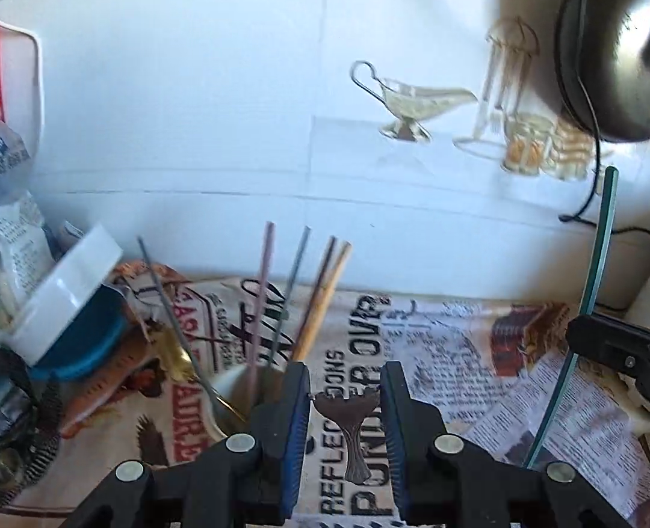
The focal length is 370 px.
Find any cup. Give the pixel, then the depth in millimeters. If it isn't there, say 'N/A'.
column 241, row 393, 305 mm

